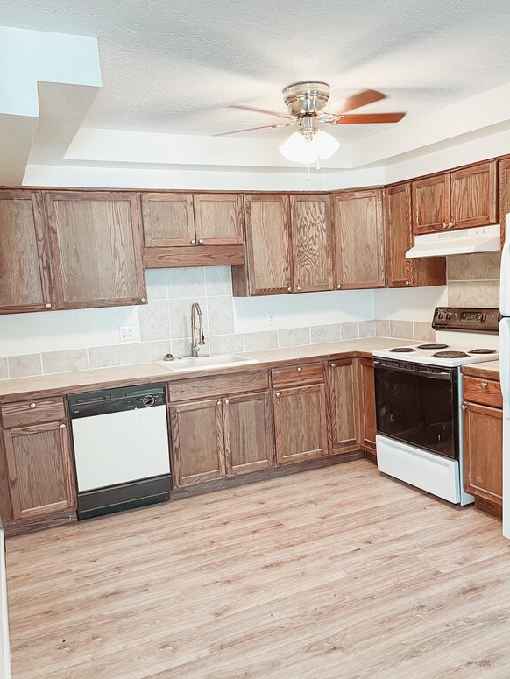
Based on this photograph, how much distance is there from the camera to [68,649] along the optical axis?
2420 millimetres

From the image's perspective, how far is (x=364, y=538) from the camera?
3.24 meters

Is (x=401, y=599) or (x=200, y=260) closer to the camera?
(x=401, y=599)

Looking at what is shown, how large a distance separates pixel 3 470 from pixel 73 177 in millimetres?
1991

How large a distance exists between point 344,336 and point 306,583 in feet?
8.88

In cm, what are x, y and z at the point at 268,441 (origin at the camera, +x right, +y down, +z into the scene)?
(10, 77, 423)

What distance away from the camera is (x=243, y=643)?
7.83 feet

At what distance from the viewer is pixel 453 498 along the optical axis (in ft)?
11.6

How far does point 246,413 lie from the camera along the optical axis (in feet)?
13.6

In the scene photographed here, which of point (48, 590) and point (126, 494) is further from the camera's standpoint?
point (126, 494)

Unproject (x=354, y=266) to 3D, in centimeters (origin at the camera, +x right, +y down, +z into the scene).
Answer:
(82, -60, 463)

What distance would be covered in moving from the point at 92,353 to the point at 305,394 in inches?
64.1

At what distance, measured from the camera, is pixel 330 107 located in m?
2.83

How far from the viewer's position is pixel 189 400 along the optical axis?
12.9ft

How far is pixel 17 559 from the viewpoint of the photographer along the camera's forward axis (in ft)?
10.7

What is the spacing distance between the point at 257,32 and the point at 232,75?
0.48 metres

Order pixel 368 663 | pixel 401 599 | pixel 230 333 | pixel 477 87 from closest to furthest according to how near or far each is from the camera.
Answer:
1. pixel 368 663
2. pixel 401 599
3. pixel 477 87
4. pixel 230 333

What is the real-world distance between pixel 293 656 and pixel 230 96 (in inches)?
110

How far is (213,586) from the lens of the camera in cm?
285

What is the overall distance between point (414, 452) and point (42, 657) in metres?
2.58

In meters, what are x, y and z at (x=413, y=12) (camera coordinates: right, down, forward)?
(0.63, -1.31, 2.27)

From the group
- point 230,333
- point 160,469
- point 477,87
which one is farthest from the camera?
point 230,333

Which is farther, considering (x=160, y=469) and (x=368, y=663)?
(x=160, y=469)
